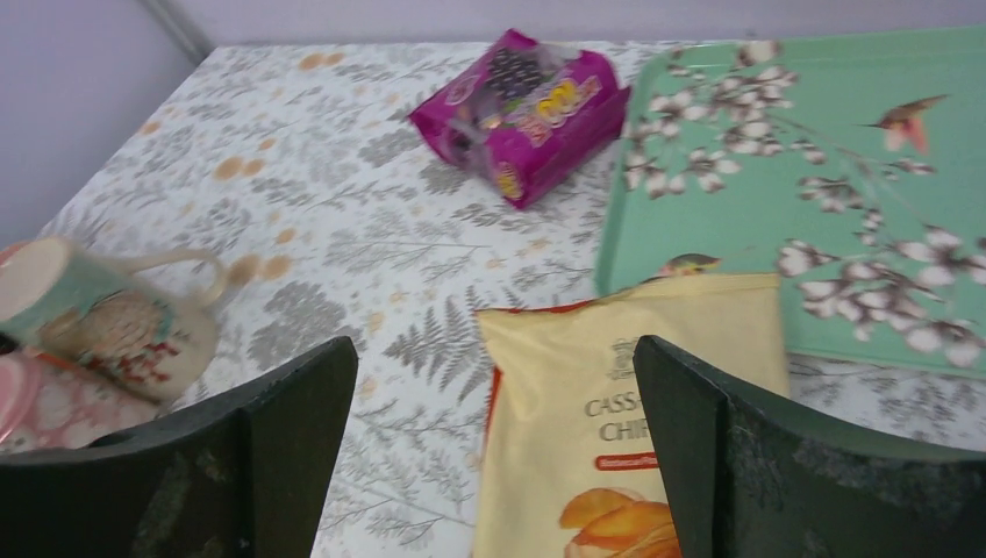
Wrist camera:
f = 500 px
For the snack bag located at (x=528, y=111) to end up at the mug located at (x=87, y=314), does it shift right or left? left
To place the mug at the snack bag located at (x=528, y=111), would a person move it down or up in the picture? up
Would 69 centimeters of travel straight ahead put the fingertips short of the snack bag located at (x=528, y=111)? nope
